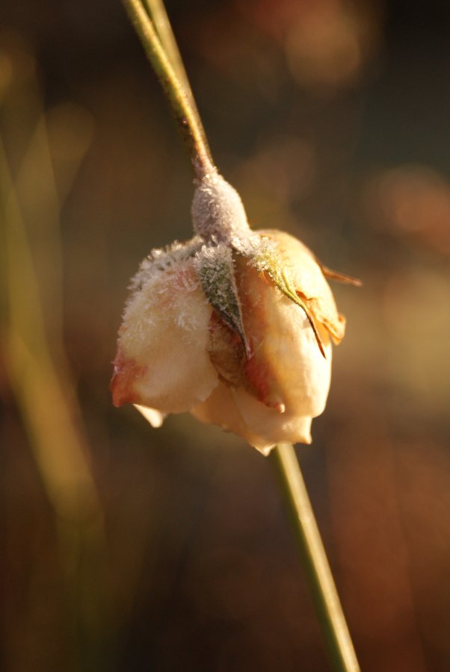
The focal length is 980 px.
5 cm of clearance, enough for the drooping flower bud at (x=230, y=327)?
Yes.
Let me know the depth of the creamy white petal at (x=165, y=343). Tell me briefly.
15 cm from the camera.
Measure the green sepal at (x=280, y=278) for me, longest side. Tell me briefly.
I make the green sepal at (x=280, y=278) about 2 cm.
